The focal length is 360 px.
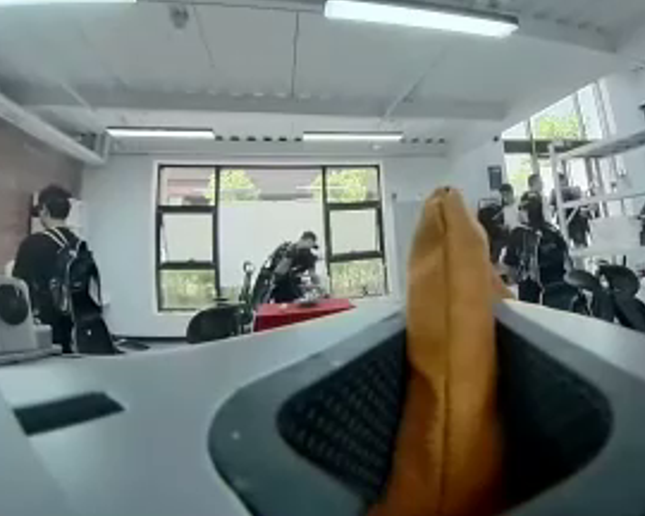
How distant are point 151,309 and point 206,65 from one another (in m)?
4.028

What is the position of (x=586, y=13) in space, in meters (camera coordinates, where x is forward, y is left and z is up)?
(1.756, -1.920, 1.777)

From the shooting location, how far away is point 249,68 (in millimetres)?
3120

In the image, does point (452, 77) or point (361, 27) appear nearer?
point (361, 27)

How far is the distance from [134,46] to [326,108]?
198.5 centimetres

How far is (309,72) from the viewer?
3.171 metres

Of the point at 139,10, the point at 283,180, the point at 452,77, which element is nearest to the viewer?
the point at 139,10

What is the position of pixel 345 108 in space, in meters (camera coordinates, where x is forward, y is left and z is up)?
(3.825, -0.185, 1.618)

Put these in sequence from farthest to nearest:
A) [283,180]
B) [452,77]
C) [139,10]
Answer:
1. [283,180]
2. [452,77]
3. [139,10]

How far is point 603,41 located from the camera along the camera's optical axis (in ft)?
6.482

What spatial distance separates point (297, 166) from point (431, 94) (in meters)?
2.845

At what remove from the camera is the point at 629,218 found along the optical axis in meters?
2.088

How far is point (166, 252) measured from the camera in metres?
6.029

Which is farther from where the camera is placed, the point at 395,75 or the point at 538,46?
the point at 395,75

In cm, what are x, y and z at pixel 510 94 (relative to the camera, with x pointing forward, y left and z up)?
(345.6, -210.8, 182.7)

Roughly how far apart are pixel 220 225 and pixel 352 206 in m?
2.066

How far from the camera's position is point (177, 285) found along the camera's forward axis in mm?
6059

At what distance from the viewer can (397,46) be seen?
255.8 centimetres

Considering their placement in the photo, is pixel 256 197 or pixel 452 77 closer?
pixel 452 77

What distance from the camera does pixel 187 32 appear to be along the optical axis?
99.67 inches

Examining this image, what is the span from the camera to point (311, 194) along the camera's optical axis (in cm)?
594.7

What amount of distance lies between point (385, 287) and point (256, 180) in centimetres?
265.3

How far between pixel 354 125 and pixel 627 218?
3.353 metres
